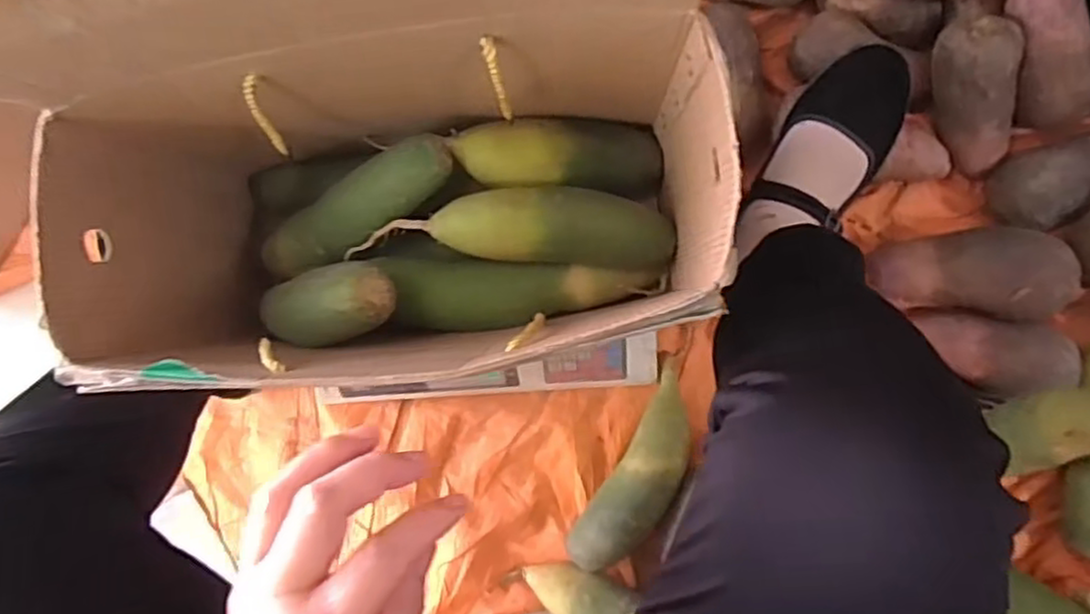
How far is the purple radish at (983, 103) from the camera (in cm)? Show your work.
Edge pixels: (983, 12), (960, 172)
True span ≈ 14.2 cm
Span in pixels = √((983 − 960)² + (172 − 12)²) = 162 px
Focal length ≈ 710 px
Depth = focal length × true span / span in pixels = 710 × 14.2 / 162 = 62.2 cm
